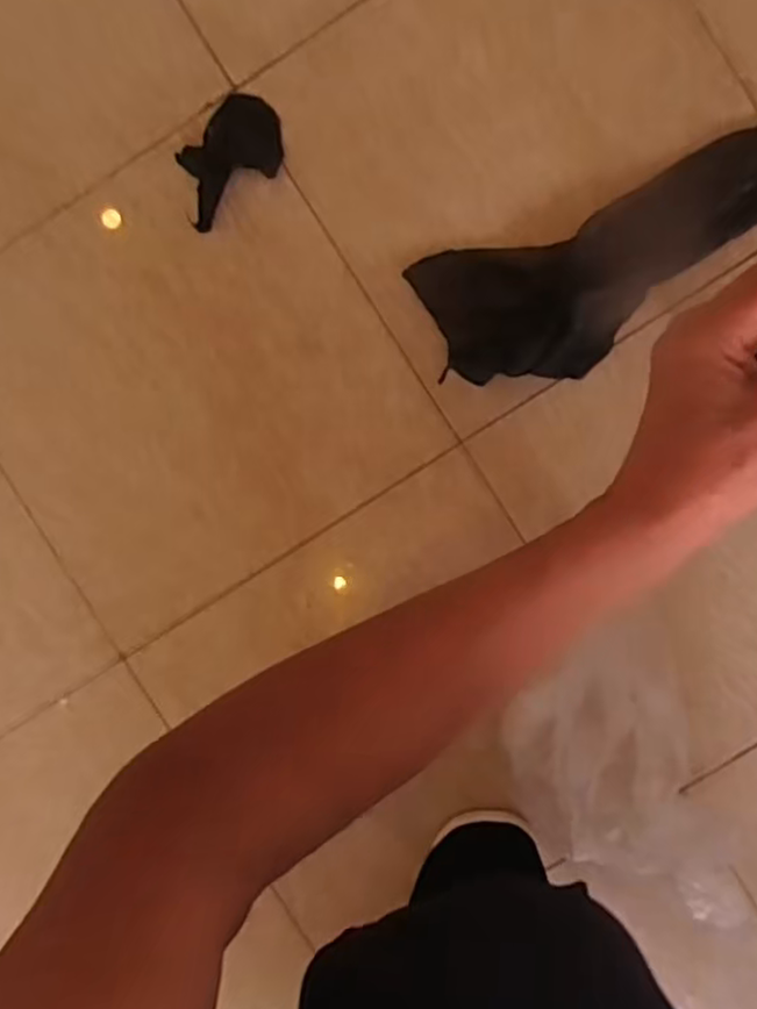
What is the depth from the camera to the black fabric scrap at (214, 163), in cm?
51.7
